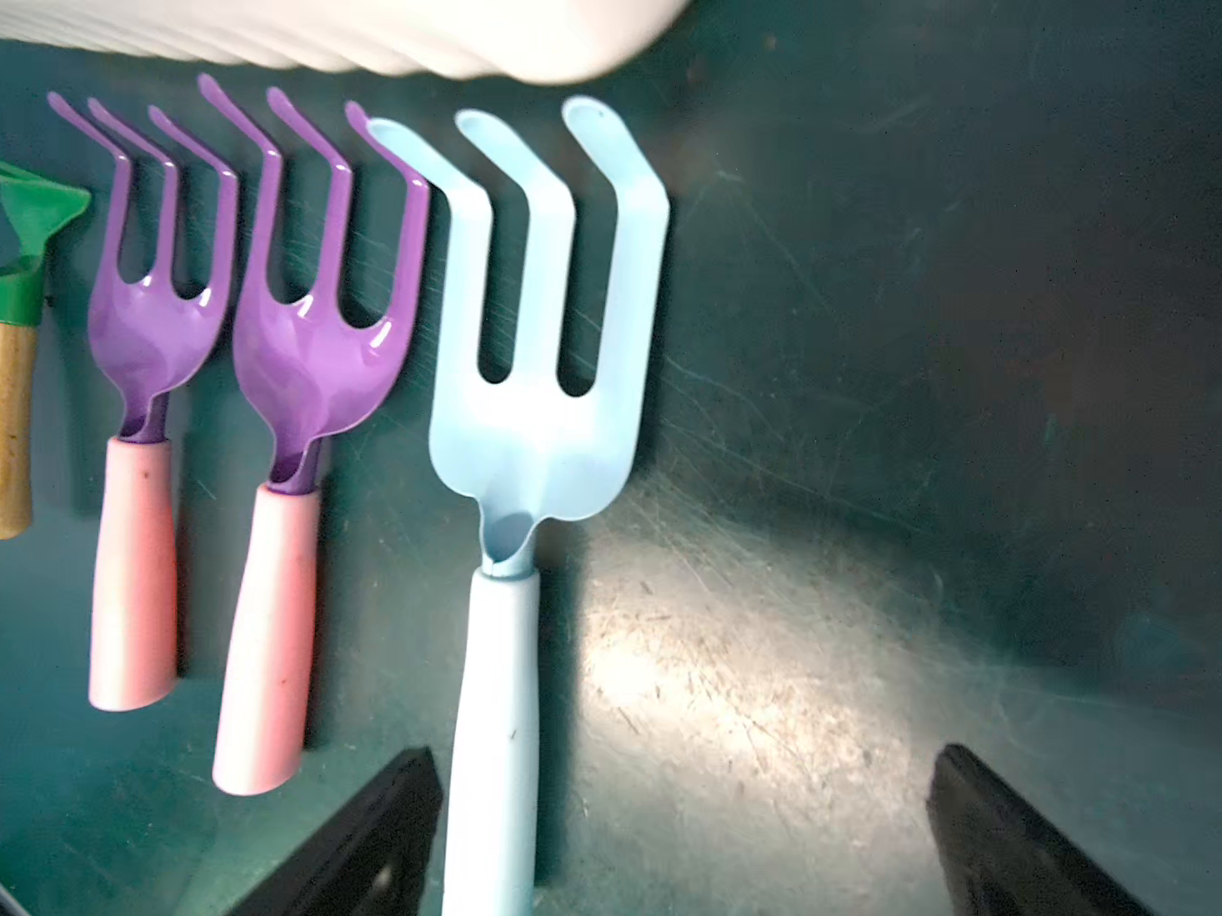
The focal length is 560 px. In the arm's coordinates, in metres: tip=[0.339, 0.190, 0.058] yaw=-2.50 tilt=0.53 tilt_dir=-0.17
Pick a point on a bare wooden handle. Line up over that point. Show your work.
Bare wooden handle: at (7, 404)
Where the gripper would land: (747, 679)
Offset right in the image ≈ -0.320 m
Offset up in the image ≈ 0.064 m
Image right, in the arm's axes = (cos(yaw), sin(yaw)) = (cos(-2.50), sin(-2.50)) = (-0.801, -0.598)
Image up, in the arm's axes = (-sin(yaw), cos(yaw)) = (0.598, -0.801)
Move = offset right * image right + offset up * image up = -0.320 * (-0.801, -0.598) + 0.064 * (0.598, -0.801) = (0.295, 0.140) m
Goal = tip + move = (0.339, 0.190) + (0.295, 0.140) = (0.634, 0.330) m
Distance to move = sqrt(0.295^2 + 0.140^2) = 0.327 m
Lined up to begin with (within 0.02 m)? 0.327 >= 0.02, so no
